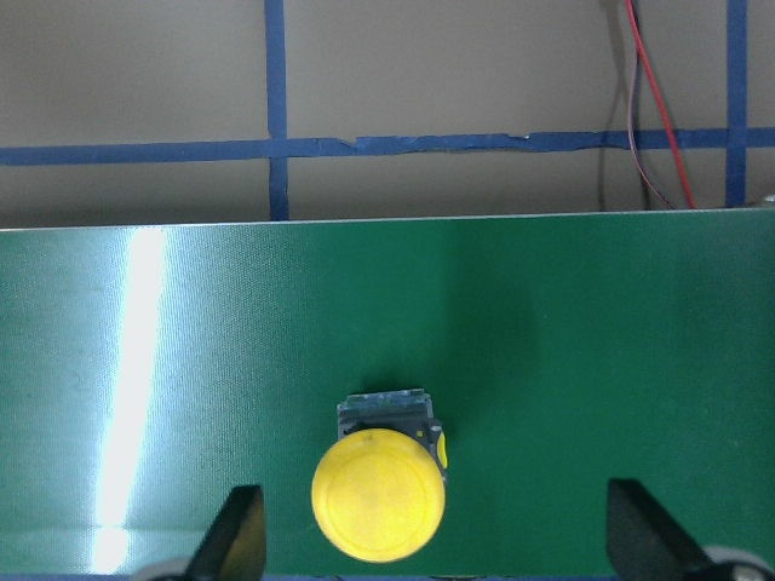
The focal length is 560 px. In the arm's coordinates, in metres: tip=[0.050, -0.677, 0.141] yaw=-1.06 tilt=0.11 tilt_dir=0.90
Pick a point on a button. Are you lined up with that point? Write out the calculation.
Button: at (378, 494)
Going straight down, the gripper lands at: (430, 480)
Error right in the picture ≈ -0.016 m
Error up in the picture ≈ -0.004 m
Picture right, in the arm's axes = (cos(yaw), sin(yaw)) = (cos(-1.06), sin(-1.06)) = (0.489, -0.872)
Picture up, in the arm's axes = (-sin(yaw), cos(yaw)) = (0.872, 0.489)
Move = error right × picture right + error up × picture up = -0.016 × (0.489, -0.872) + (-0.004) × (0.872, 0.489) = (-0.011, 0.012) m
Target = tip + move = (0.050, -0.677) + (-0.011, 0.012) = (0.039, -0.665) m
Length of the move = √((-0.011)² + 0.012²) = 0.016 m
Lined up (within 0.02 m)? 0.016 < 0.02, so yes
